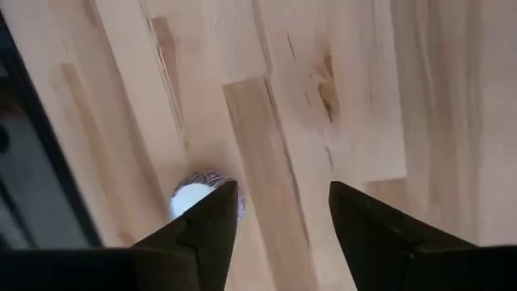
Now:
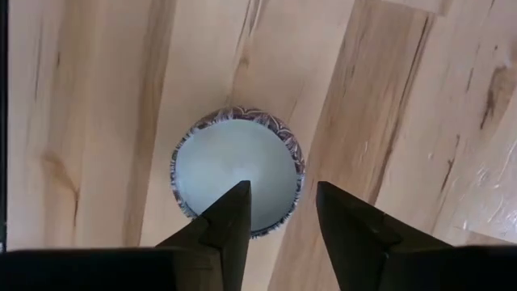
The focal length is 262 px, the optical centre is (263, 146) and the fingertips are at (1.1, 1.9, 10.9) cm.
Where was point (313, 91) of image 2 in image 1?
[229, 144]
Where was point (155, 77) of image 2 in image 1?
[146, 164]
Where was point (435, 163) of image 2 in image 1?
[318, 153]
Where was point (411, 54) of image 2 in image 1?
[268, 102]
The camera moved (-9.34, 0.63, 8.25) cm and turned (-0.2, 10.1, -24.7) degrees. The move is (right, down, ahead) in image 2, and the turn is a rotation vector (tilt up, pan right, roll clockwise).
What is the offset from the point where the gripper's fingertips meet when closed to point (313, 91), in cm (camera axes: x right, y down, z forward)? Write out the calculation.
Match in image 1: (229, 144)
Lens distortion: small
With the camera's turn undone = (229, 144) rotated by (0.2, -10.1, 24.7) degrees = (186, 118)
Disparity in x = 186 - 313 = -127 px
Pixels from centre = 186 - 263 = -77 px
Depth = (focal length * move right - pixels from centre * move ahead) / disparity = (262 * (-9.34) - (-77) * 8.25) / (-127) = (-2447.08 - (-635.25)) / (-127) = -1811.83 / (-127) = 14.3 cm
Right of the camera = (x - centre x) * depth / focal length = (313 - 263) * 14.3 / 262 = 2.7 cm
Down from the camera = (y - centre y) * depth / focal length = (91 - 146) * 14.3 / 262 = -3.0 cm
From the fingertips = (right, down, depth) - fingertips = (2.7, -3.0, 14.3) - (1.1, 1.9, 10.9) = (1.6, -4.9, 3.4) cm
Would closing now pinch that exact spot? no
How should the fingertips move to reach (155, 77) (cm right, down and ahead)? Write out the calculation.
Match in image 1: (146, 164)
Lens distortion: small
With the camera's turn undone = (146, 164) rotated by (0.2, -10.1, 24.7) degrees = (90, 99)
Disparity in x = 90 - 155 = -65 px
Pixels from centre = 90 - 263 = -173 px
Depth = (focal length * move right - pixels from centre * move ahead) / disparity = (262 * (-9.34) - (-173) * 8.25) / (-65) = (-2447.08 - (-1427.25)) / (-65) = -1019.83 / (-65) = 15.7 cm
Right of the camera = (x - centre x) * depth / focal length = (155 - 263) * 15.7 / 262 = -6.5 cm
Down from the camera = (y - centre y) * depth / focal length = (77 - 146) * 15.7 / 262 = -4.1 cm
From the fingertips = (right, down, depth) - fingertips = (-6.5, -4.1, 15.7) - (1.1, 1.9, 10.9) = (-7.6, -6.0, 4.8) cm
Would closing now pinch that exact spot? no
